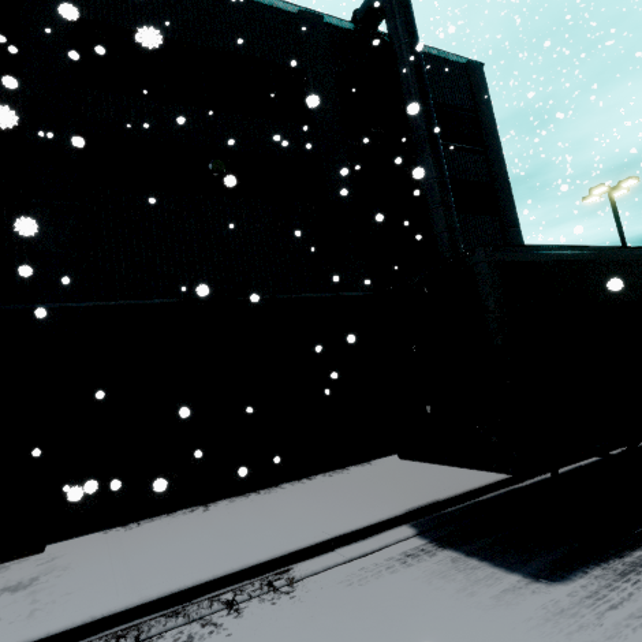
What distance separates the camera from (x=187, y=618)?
5.26 metres

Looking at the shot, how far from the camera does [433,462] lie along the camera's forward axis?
6561 mm

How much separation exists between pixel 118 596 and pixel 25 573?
2693 millimetres

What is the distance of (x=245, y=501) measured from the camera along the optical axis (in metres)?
9.79

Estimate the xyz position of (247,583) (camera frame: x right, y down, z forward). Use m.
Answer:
(-1.01, 3.59, 5.96)

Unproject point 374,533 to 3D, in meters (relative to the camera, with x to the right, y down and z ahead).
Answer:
(0.86, 3.45, 7.14)

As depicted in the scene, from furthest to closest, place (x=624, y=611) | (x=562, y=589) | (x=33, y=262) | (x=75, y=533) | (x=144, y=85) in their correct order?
(x=144, y=85)
(x=33, y=262)
(x=75, y=533)
(x=562, y=589)
(x=624, y=611)

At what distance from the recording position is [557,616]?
441cm

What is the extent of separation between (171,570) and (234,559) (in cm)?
93

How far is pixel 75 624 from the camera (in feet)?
16.5

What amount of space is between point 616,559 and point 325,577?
3.62 m

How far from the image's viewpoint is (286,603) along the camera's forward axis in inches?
214

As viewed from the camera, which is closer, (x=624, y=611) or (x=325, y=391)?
(x=624, y=611)

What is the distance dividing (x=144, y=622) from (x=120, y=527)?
4.38 meters

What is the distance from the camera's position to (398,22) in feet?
48.1

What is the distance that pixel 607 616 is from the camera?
14.1 ft

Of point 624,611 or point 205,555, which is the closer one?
point 624,611

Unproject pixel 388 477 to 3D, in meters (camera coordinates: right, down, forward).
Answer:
(1.54, 3.63, 10.19)

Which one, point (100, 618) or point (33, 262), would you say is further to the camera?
point (33, 262)

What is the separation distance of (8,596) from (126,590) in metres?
1.96

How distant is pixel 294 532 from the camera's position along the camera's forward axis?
23.8 feet

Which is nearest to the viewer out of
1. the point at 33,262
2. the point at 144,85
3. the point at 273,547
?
the point at 273,547

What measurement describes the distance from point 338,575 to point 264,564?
106 centimetres
